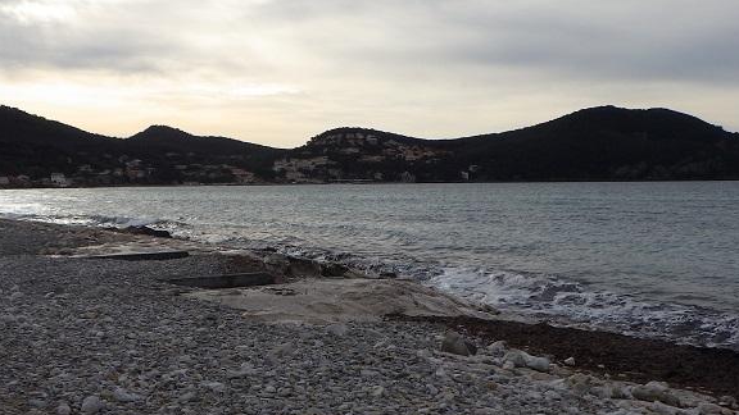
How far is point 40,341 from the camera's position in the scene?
10.2m

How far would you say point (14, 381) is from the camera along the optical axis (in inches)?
320

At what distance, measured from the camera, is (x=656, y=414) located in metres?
7.92

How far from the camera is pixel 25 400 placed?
7464 mm

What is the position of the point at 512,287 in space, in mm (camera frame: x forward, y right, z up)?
(22514, 4467, -2523)

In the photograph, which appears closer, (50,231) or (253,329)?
(253,329)

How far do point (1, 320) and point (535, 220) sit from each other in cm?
4871

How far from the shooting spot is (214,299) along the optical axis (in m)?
15.2

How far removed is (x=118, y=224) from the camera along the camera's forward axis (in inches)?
1976

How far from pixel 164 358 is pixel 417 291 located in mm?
9772

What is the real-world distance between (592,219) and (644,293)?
38109 millimetres

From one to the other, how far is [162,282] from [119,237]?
16.6 metres

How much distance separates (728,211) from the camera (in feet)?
229

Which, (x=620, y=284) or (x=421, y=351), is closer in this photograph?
(x=421, y=351)

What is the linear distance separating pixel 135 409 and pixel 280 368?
2197mm

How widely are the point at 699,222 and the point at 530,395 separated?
173 ft

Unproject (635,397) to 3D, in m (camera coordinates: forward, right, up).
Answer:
(9.08, 3.38, -2.42)

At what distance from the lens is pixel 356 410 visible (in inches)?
287

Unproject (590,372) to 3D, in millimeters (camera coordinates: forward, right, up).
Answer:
(11740, 3624, -2708)

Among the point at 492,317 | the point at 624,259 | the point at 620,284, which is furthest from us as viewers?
the point at 624,259

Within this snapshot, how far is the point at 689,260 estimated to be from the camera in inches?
1185

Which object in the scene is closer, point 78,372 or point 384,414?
point 384,414

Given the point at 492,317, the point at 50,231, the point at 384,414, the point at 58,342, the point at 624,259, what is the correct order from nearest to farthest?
the point at 384,414
the point at 58,342
the point at 492,317
the point at 624,259
the point at 50,231
